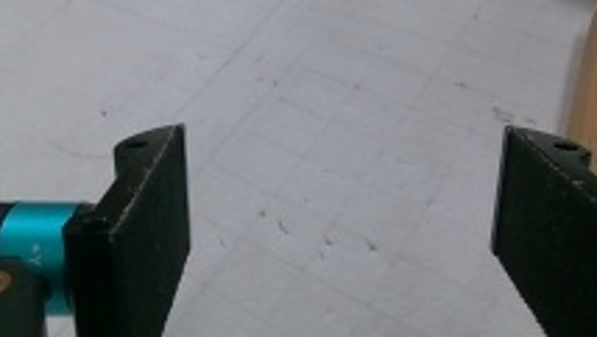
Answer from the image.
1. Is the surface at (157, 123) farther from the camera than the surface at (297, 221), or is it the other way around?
the surface at (157, 123)
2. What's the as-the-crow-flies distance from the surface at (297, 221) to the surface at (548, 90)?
4.3in
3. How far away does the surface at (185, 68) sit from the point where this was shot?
10.2in
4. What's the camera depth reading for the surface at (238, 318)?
7.4in
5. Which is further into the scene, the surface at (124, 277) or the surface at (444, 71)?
the surface at (444, 71)
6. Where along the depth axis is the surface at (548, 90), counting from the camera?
9.1in
